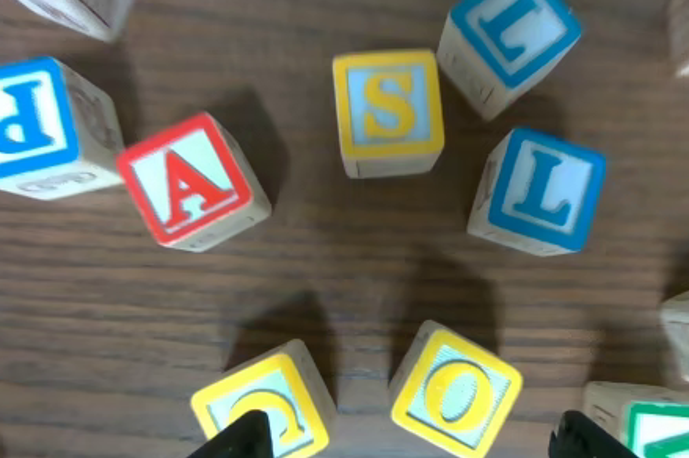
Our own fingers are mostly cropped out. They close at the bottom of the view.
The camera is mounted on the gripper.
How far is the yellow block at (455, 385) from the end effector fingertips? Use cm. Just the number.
5.0
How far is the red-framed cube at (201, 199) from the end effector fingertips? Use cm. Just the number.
8.8
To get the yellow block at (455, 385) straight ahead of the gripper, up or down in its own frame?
down
